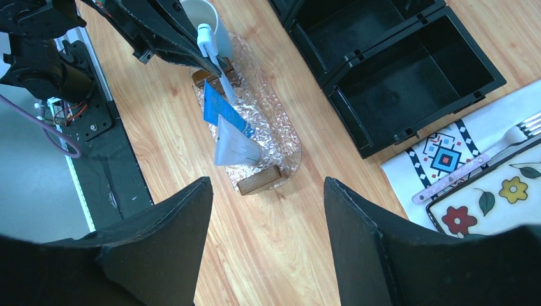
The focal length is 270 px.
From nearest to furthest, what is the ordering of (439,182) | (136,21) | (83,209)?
(136,21)
(439,182)
(83,209)

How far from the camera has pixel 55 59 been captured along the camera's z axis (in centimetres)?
42.0

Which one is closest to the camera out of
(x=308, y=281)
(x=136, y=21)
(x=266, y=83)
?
(x=136, y=21)

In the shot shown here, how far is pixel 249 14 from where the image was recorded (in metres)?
0.481

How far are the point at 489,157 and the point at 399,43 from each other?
0.662 ft

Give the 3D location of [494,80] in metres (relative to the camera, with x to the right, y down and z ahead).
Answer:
(0.268, -0.084, 0.320)

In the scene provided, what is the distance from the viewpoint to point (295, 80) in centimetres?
45.0

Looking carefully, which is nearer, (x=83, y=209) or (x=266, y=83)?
(x=266, y=83)

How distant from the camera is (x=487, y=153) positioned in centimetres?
37.6

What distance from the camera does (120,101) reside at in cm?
51.0

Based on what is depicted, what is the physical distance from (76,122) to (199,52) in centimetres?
36.1

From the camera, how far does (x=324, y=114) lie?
0.434 meters

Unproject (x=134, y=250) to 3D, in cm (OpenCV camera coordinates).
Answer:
(-3.2, 2.4, 6.6)

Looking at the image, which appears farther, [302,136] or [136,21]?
[302,136]

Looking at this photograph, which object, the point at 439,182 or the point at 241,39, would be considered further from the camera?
the point at 241,39

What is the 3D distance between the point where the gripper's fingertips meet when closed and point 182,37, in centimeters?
21.3

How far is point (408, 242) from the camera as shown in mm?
61

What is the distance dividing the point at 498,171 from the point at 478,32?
0.684 ft

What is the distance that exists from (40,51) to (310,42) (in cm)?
39.7

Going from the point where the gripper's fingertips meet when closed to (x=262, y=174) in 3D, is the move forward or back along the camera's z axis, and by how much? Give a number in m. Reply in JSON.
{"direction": "forward", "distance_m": 0.206}

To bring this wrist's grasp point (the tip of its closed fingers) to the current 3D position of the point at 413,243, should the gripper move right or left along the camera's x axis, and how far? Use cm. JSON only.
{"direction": "right", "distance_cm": 3.7}

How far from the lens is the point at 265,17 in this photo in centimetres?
47.4

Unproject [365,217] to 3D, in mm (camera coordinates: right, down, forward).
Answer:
(32, 21, 88)

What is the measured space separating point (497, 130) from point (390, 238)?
42.9 centimetres

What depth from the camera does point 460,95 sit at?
391mm

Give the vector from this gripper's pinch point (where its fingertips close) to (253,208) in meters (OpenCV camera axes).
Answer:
(-0.017, 0.073, 0.287)

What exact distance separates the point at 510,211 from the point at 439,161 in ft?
0.337
